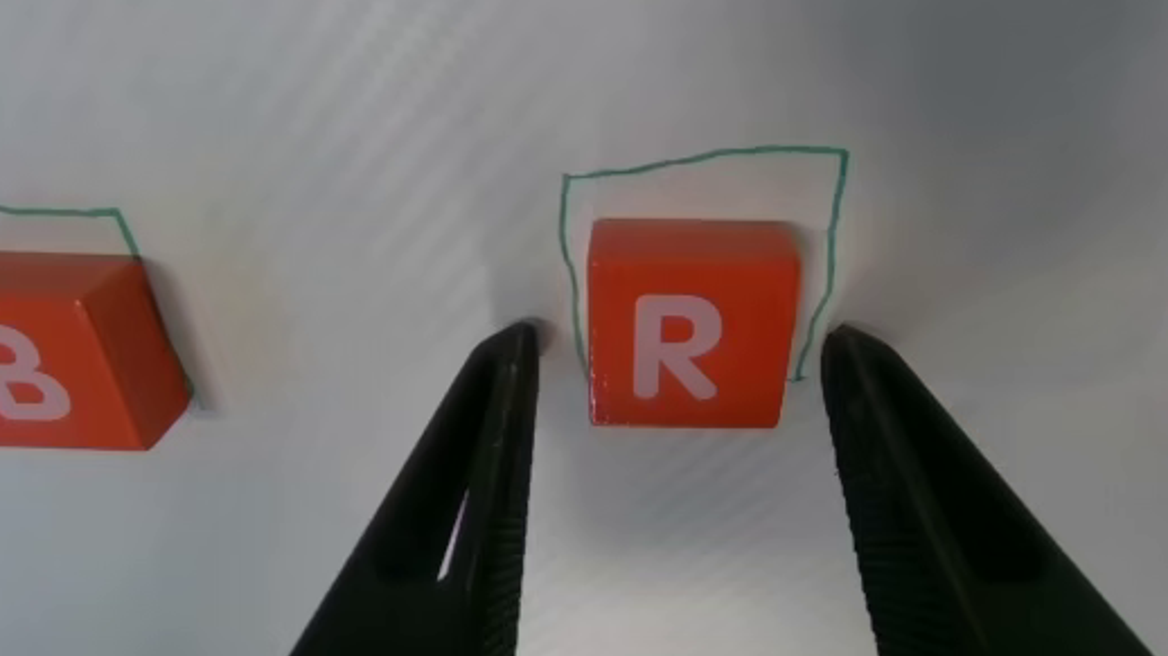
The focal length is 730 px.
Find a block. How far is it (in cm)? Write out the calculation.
Location: (34, 328)
Opposite edges: (44, 445), (51, 253)
Size in the image = √((51 − 44)² + (445 − 253)²) = 192 px
Actual size ≈ 3.1 cm
Depth = focal length × actual size ÷ size in the image = 730 × 3.1 ÷ 192 = 11.8 cm
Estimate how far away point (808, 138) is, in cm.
10.4
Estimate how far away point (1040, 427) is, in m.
0.130
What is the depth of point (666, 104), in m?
0.102
